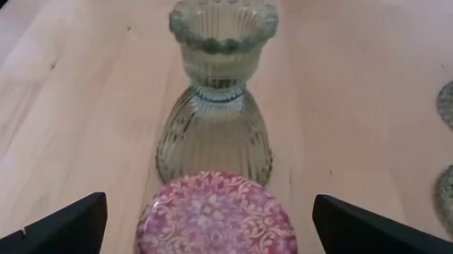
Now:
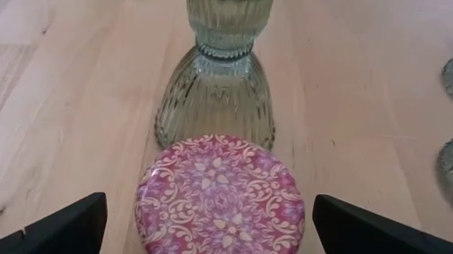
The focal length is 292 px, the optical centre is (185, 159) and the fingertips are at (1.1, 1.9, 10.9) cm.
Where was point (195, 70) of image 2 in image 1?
[191, 108]
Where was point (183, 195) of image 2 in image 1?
[180, 232]
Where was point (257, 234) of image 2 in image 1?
out of view
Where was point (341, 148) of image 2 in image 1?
[337, 177]
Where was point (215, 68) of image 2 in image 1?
[210, 107]
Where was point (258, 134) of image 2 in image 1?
[255, 166]
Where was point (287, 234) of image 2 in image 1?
out of view
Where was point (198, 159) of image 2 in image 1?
[195, 196]
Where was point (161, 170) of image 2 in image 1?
[158, 208]
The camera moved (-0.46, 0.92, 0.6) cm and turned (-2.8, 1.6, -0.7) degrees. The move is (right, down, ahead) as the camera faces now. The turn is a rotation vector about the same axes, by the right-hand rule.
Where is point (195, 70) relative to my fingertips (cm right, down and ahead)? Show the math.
In image 1: (191, 108)
Lens distortion: small
Without the rotation = (191, 108) rotated by (2.8, -1.6, 0.7) degrees = (184, 93)
Disparity in y = 93 - 70 = 23 px
Pixels from centre = 93 - 159 = -66 px
Depth = (focal length * move down - pixels from centre * move ahead) / disparity = (292 * 0.92 - (-66) * 0.6) / 23 = (268.64 - (-39.6)) / 23 = 308.24 / 23 = 13.4 cm
Right of the camera = (x - centre x) * depth / focal length = (195 - 185) * 13.4 / 292 = 0.5 cm
Down from the camera = (y - centre y) * depth / focal length = (70 - 159) * 13.4 / 292 = -4.1 cm
Offset = (right, down, depth) - fingertips = (0.5, -4.1, 13.4) - (1.1, 1.9, 10.9) = (-0.6, -6.0, 2.5) cm
Between the fingers? no
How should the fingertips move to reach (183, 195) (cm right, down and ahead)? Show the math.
In image 1: (180, 232)
Lens distortion: small
Without the rotation = (180, 232) rotated by (2.8, -1.6, 0.7) degrees = (171, 217)
Disparity in y = 217 - 195 = 22 px
Pixels from centre = 217 - 159 = 58 px
Depth = (focal length * move down - pixels from centre * move ahead) / disparity = (292 * 0.92 - 58 * 0.6) / 22 = (268.64 - 34.8) / 22 = 233.84 / 22 = 10.6 cm
Right of the camera = (x - centre x) * depth / focal length = (183 - 185) * 10.6 / 292 = -0.1 cm
Down from the camera = (y - centre y) * depth / focal length = (195 - 159) * 10.6 / 292 = 1.3 cm
Offset = (right, down, depth) - fingertips = (-0.1, 1.3, 10.6) - (1.1, 1.9, 10.9) = (-1.2, -0.6, -0.3) cm
Between the fingers? yes
